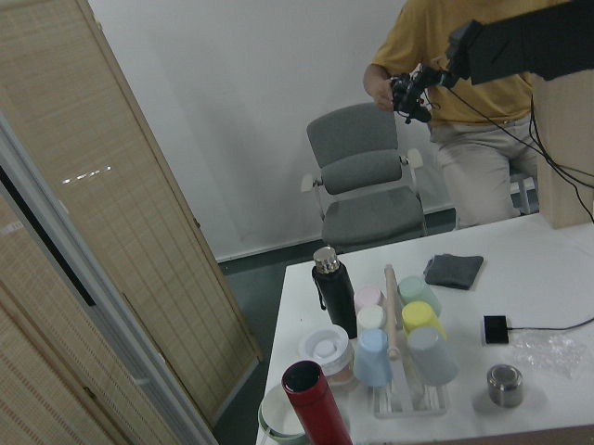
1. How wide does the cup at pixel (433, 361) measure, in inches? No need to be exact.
3in
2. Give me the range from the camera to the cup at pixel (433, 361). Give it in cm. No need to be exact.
73cm
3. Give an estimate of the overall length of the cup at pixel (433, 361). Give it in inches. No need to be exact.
4in
